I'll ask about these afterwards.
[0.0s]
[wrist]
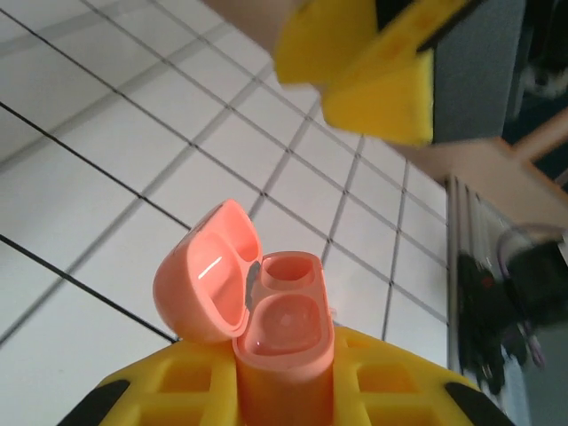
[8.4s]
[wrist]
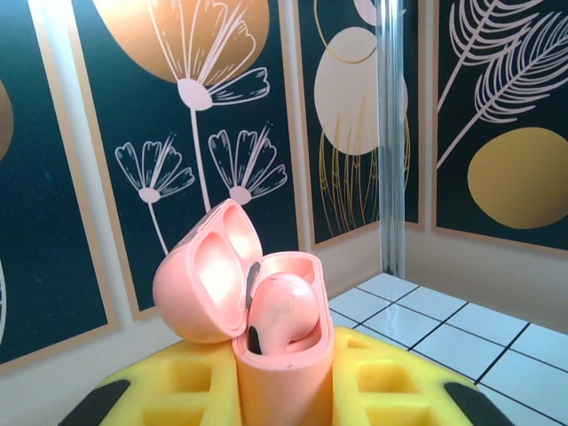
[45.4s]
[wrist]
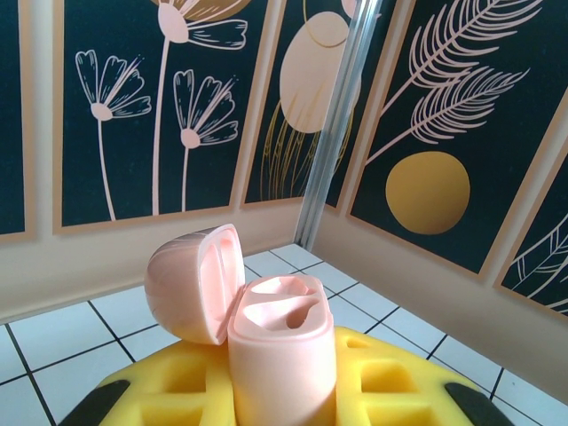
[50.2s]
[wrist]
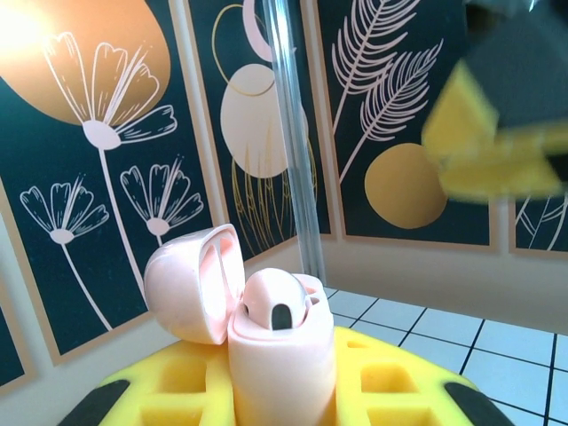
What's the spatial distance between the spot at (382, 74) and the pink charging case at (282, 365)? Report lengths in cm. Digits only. 73.0
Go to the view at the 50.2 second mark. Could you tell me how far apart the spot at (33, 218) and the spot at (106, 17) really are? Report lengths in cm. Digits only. 32.1
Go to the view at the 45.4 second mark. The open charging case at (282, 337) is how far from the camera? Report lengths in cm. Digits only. 6.0
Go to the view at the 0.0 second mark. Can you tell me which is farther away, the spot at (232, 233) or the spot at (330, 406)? spot at (232, 233)
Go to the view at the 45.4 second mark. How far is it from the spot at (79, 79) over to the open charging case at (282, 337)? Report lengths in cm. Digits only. 49.4
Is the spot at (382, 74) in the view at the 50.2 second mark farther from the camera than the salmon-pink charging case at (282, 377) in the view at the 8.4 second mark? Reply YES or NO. YES
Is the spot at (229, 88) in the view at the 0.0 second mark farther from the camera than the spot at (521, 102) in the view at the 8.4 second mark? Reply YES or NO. NO
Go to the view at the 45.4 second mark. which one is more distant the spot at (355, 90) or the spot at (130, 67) spot at (355, 90)
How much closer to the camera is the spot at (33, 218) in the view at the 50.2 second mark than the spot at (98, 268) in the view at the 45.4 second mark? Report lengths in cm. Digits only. 8.9
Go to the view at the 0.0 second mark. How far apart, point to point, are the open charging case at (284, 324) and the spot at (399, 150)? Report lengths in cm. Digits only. 71.1
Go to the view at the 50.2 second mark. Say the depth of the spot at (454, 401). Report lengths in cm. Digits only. 6.0
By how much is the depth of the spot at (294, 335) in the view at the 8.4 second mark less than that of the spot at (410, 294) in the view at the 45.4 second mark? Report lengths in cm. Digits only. 71.0
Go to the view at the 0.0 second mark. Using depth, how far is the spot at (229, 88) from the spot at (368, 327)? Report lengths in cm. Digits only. 36.8
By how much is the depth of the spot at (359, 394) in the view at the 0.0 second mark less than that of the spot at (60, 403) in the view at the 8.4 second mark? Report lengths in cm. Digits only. 40.0
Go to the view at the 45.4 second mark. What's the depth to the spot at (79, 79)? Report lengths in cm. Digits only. 43.7
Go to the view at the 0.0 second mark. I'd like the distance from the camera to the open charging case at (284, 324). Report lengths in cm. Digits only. 8.1
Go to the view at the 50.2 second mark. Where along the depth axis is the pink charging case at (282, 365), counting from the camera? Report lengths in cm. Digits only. 6.3
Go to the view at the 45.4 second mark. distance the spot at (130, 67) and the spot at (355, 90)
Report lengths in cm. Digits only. 51.7
